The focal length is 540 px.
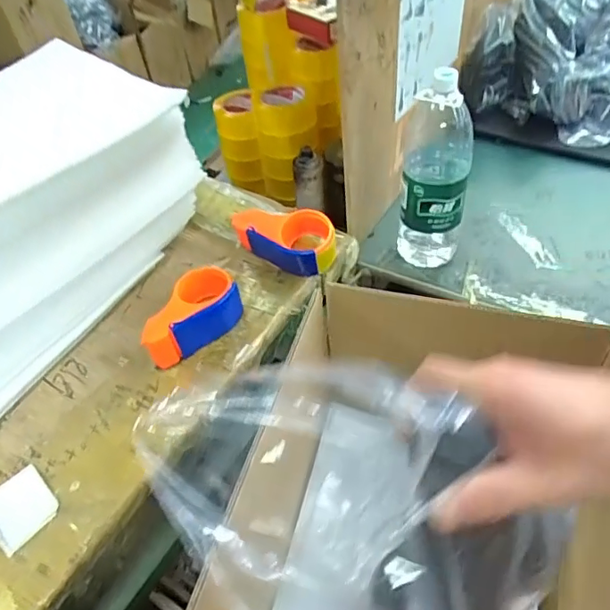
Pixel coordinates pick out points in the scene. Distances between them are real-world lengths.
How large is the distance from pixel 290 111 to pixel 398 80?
0.187 m

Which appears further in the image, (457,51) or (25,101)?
(457,51)

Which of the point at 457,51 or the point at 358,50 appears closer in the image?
the point at 358,50

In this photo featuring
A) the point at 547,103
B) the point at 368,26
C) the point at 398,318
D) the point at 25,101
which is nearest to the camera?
the point at 398,318

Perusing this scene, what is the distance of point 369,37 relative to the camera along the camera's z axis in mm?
754

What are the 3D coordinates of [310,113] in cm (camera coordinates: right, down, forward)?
(1.0, -34.4, 97.5)

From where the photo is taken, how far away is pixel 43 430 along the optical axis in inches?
27.17

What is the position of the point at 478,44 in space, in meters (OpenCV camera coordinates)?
(0.365, -0.548, 1.139)

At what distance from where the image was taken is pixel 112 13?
2.464 m

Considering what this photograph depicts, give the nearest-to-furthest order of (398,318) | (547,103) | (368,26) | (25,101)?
(398,318)
(368,26)
(25,101)
(547,103)

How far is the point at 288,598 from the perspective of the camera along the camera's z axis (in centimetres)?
60.6

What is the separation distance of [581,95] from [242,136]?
32.11 inches

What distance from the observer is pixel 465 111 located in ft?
2.495

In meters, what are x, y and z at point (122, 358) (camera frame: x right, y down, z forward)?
(-0.254, 0.074, 0.755)

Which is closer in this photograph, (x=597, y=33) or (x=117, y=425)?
(x=117, y=425)

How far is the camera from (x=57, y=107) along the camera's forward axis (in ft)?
2.659

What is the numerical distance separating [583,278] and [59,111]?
0.873m

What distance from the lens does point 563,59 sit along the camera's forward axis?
1182 millimetres

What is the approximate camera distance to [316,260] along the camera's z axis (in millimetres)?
805

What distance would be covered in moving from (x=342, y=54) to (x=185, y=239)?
37.8 centimetres

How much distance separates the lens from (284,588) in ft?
2.006

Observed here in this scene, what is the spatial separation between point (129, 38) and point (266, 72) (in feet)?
6.127

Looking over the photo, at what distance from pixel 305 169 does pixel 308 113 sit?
0.135 meters
